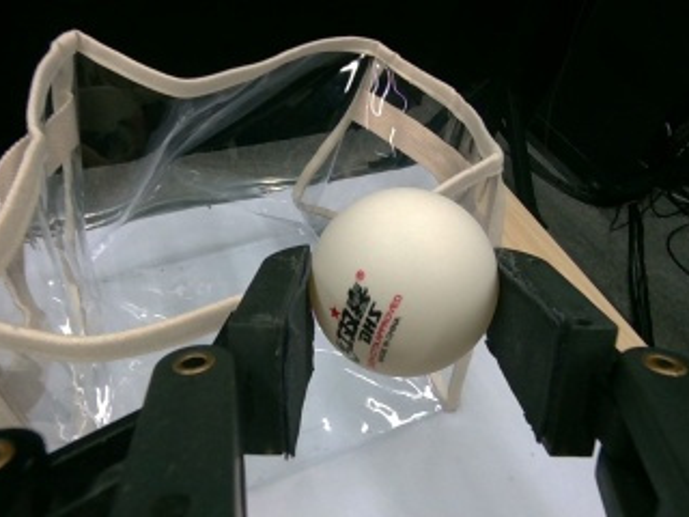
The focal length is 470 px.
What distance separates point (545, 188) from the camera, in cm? approximately 156 centimeters
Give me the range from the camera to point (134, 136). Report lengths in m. approximately 0.31 meters
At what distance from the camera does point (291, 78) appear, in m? approximately 0.33 meters
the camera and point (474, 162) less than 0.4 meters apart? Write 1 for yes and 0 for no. 1
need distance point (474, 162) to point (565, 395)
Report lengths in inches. approximately 9 inches
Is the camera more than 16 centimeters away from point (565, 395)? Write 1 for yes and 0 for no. 0
